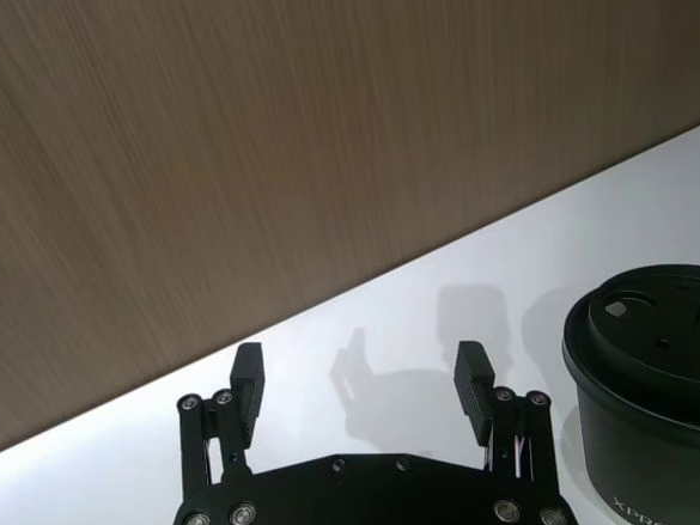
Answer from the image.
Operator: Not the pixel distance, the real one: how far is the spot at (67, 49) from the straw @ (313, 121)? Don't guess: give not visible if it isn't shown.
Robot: not visible
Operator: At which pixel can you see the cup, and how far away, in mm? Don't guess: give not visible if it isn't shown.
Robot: (661, 413), 161 millimeters
